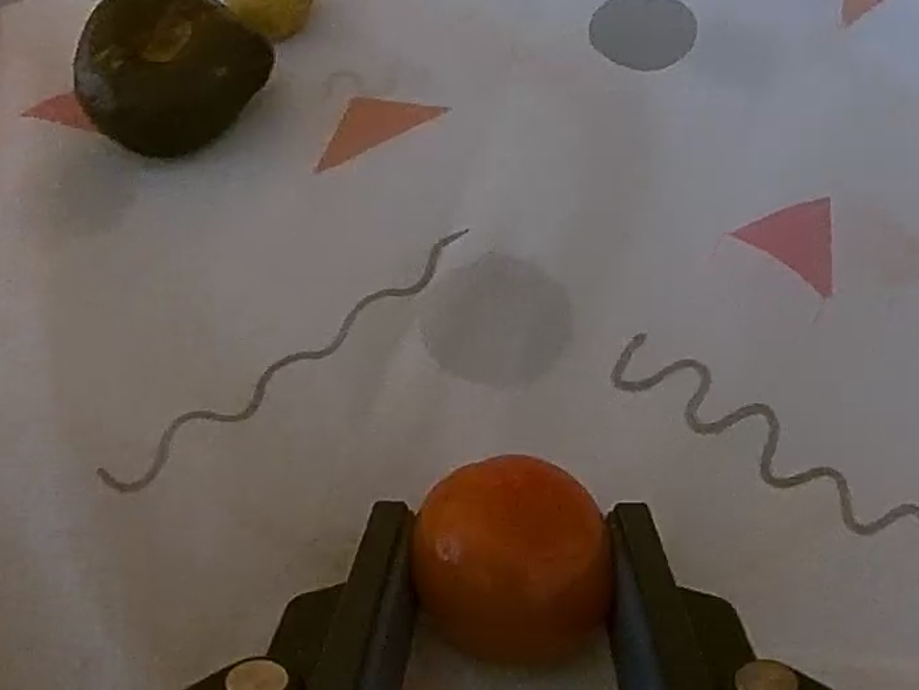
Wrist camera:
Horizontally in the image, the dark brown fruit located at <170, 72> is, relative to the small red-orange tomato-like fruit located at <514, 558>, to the left.
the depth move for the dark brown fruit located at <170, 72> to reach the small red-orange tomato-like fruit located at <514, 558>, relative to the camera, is closer
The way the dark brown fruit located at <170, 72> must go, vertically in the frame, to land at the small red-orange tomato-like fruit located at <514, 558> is down.
